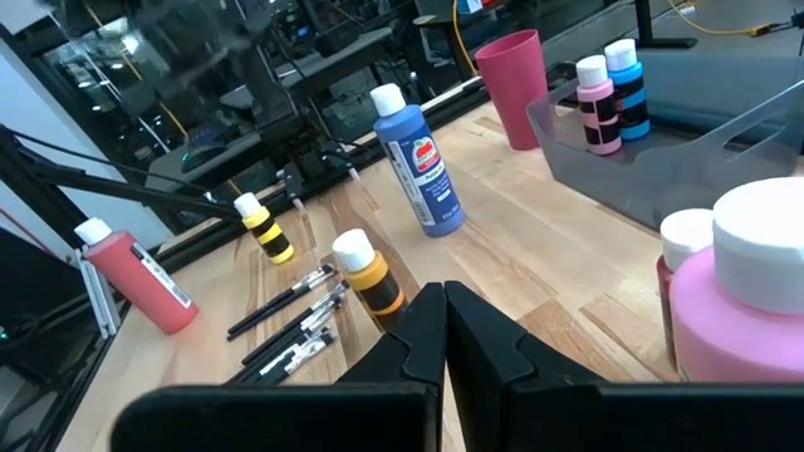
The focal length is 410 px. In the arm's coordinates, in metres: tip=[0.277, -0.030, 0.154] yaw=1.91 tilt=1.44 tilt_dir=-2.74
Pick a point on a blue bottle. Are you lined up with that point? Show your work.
Blue bottle: at (418, 160)
Spot straight below the gripper: below the image
Gap right in the image ≈ -0.031 m
Gap up in the image ≈ 0.297 m
Image right, in the arm's axes = (cos(yaw), sin(yaw)) = (cos(1.91), sin(1.91)) = (-0.333, 0.943)
Image up, in the arm's axes = (-sin(yaw), cos(yaw)) = (-0.943, -0.333)
Move = gap right * image right + gap up * image up = -0.031 * (-0.333, 0.943) + 0.297 * (-0.943, -0.333) = (-0.270, -0.128) m
Goal = tip + move = (0.277, -0.030) + (-0.270, -0.128) = (0.007, -0.158) m
Length of the move = sqrt((-0.270)^2 + (-0.128)^2) = 0.299 m
Lined up (within 0.02 m)? 0.299 >= 0.02, so no
